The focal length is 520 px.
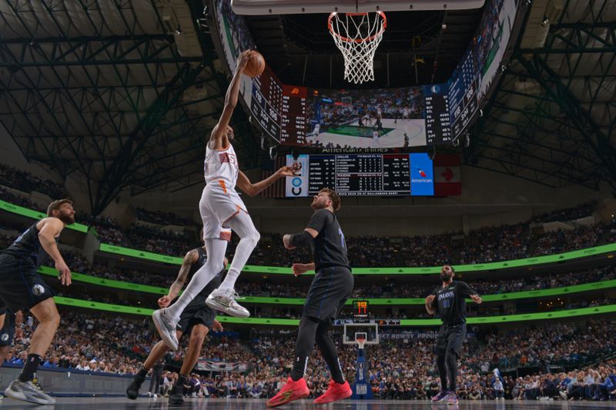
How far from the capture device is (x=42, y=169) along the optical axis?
113 feet

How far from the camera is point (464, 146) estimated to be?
1344 inches

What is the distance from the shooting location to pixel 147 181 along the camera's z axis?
38000 millimetres

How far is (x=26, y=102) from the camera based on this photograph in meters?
28.6

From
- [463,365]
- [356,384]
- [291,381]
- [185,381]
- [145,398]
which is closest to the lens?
[291,381]

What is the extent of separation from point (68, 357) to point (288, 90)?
1493 cm

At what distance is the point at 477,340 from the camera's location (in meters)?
36.2

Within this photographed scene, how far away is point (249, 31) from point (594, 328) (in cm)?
2619

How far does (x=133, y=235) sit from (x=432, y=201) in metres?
22.7

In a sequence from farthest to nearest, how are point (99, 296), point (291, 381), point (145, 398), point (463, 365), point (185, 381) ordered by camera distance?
point (99, 296)
point (463, 365)
point (145, 398)
point (185, 381)
point (291, 381)

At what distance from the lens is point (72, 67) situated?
2628 centimetres

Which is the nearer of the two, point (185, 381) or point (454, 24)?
point (185, 381)

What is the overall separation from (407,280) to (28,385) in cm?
3755

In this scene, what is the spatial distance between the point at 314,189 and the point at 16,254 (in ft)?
72.2

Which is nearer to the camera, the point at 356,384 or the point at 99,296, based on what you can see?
the point at 356,384

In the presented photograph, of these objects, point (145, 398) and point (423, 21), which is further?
point (423, 21)

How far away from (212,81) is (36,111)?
10.8 m

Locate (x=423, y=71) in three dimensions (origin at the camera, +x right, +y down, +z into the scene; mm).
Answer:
(6739, -7747, 30047)

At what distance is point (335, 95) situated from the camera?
25.6 metres

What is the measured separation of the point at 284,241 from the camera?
209 inches

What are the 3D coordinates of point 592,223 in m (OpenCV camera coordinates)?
(20.22, 1.31, 36.72)

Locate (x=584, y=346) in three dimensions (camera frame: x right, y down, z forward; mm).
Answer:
(15494, 7952, 29000)

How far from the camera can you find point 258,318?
3556 centimetres
